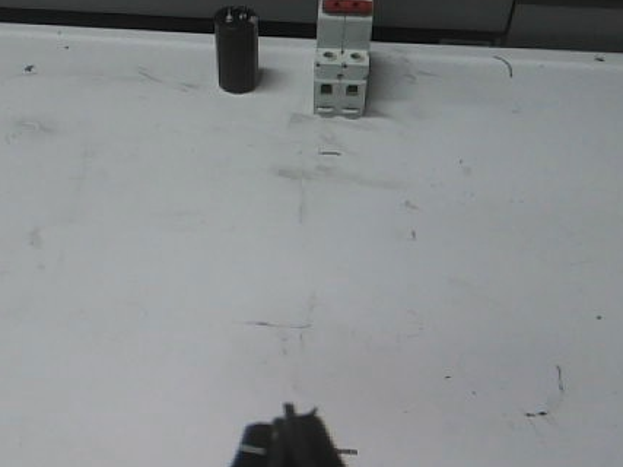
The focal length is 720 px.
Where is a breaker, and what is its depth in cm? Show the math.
Location: (345, 5)
Opposite edges: (316, 47), (367, 50)
Size in pixels = sqrt((367 - 316)**2 + (50 - 47)**2) = 51 px
Physical size ~ 3.4 cm
Distance = focal length * physical size / size in pixels = 720 * 3.4 / 51 = 48.0 cm
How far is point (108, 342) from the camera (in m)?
0.384
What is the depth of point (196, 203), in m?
0.453
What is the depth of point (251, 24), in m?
0.493
